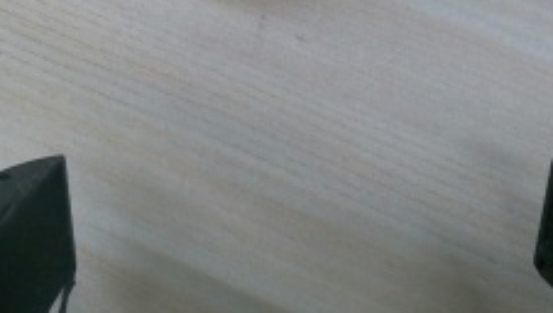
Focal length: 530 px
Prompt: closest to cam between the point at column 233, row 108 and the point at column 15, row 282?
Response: Pretty sure it's the point at column 15, row 282.

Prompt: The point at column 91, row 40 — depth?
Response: Estimated at 12.3 cm.

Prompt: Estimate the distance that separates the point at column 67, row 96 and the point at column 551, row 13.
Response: They're about 11.6 cm apart.

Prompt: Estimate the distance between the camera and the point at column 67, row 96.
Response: Roughly 12.0 cm.

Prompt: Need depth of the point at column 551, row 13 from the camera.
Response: I'd estimate 12.8 cm.

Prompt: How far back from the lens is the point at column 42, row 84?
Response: Somewhere near 12.0 cm.

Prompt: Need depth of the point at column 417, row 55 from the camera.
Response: Somewhere near 12.5 cm.

